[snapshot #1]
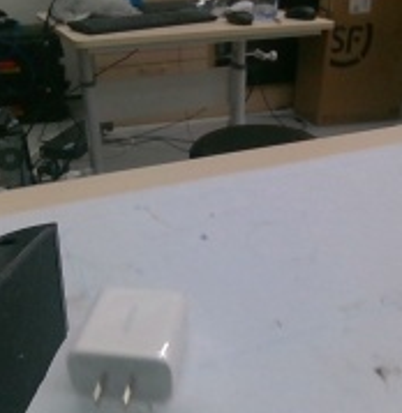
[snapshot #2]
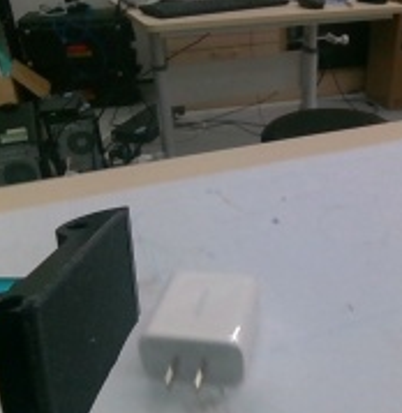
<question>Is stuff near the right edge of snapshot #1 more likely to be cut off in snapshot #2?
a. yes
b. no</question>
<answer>a</answer>
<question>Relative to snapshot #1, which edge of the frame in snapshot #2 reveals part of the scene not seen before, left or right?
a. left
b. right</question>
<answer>a</answer>
